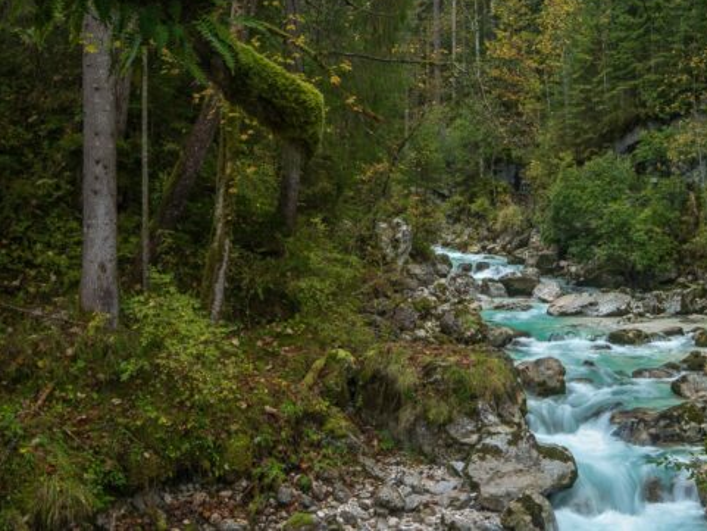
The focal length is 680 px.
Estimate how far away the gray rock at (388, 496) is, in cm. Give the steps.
Endpoints: (374, 500), (405, 500)
Real span ≈ 31.1 cm
Span in pixels = 405 − 374 = 31 px
Depth = focal length × real span ÷ span in pixels = 680 × 31.1 ÷ 31 = 682.2 cm
